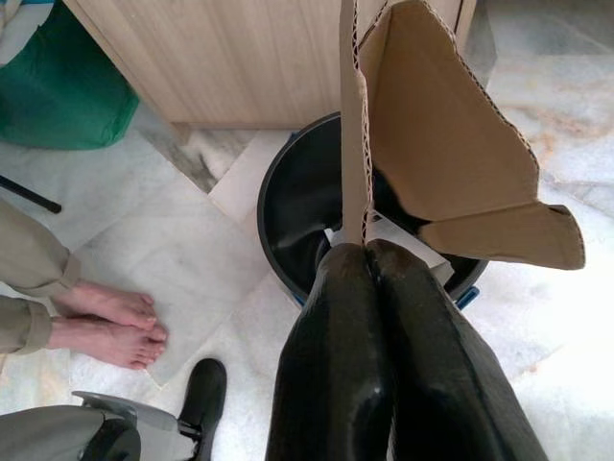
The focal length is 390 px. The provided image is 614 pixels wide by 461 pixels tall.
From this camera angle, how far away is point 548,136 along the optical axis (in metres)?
0.773

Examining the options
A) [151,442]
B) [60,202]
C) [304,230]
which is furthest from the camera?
[60,202]

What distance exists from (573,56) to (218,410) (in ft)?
3.315

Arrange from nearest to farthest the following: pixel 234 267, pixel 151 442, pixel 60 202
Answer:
1. pixel 151 442
2. pixel 234 267
3. pixel 60 202

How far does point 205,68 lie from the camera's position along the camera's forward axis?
65.5 cm

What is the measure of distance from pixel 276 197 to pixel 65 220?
0.624 meters

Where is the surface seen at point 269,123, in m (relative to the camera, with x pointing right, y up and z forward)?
(-0.075, 0.215, 0.788)

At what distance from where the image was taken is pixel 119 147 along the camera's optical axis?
940mm

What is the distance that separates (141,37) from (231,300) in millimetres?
471

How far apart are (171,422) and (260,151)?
22.11 inches

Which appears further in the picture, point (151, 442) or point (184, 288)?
point (184, 288)

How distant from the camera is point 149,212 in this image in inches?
33.80

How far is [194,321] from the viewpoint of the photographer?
2.442 feet

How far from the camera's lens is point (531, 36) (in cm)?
87.3

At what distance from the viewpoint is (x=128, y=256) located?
32.52 inches

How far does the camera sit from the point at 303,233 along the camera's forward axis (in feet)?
2.108

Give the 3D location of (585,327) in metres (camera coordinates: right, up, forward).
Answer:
(0.458, -0.160, 0.637)

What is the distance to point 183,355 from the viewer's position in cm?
72.2

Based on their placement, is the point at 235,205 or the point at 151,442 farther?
the point at 235,205

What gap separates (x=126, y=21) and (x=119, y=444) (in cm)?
56.3

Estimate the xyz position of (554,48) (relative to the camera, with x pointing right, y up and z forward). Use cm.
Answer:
(54.5, 40.0, 85.2)

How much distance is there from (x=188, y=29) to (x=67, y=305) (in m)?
0.532

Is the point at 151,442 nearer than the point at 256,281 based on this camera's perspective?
Yes
